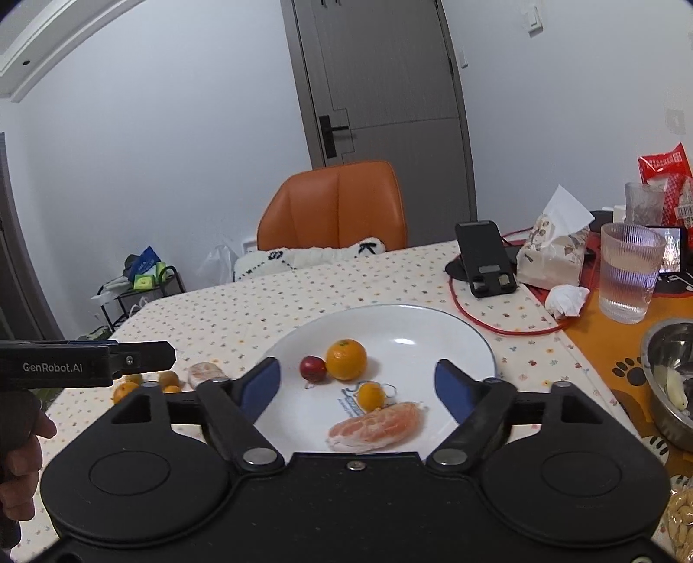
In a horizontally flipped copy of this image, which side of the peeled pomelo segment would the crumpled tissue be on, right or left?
left
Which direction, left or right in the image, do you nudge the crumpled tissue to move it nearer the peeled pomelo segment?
left
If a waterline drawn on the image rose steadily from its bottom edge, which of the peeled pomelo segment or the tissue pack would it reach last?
the tissue pack
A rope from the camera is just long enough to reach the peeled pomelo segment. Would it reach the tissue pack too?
no
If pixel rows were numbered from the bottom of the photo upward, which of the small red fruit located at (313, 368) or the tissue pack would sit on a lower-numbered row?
the small red fruit
